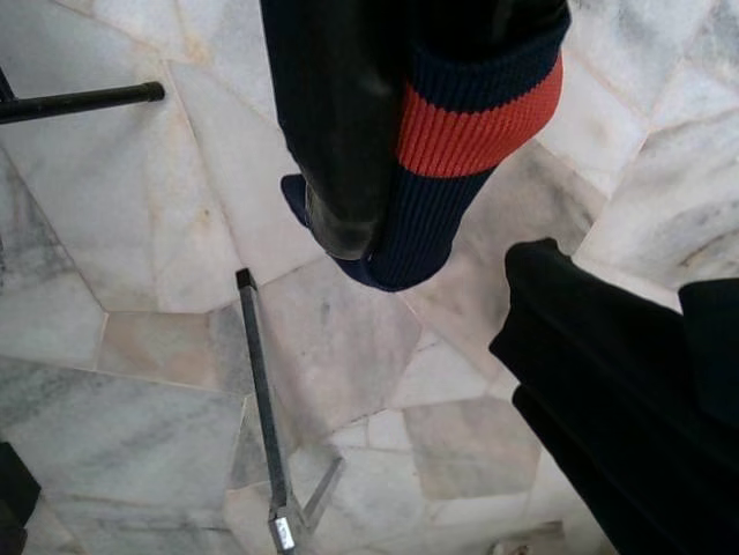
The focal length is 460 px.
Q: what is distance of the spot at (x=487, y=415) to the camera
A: The distance between the lens and the spot at (x=487, y=415) is 87.7 cm.
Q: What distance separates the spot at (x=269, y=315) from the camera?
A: From the viewpoint of this photo, the spot at (x=269, y=315) is 75.2 cm away.
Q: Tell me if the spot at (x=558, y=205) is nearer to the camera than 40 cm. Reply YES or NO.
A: NO
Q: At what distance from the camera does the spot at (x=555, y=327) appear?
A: Seen from the camera, the spot at (x=555, y=327) lies at a depth of 47.3 cm.
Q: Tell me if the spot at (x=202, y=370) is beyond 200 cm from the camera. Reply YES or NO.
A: NO
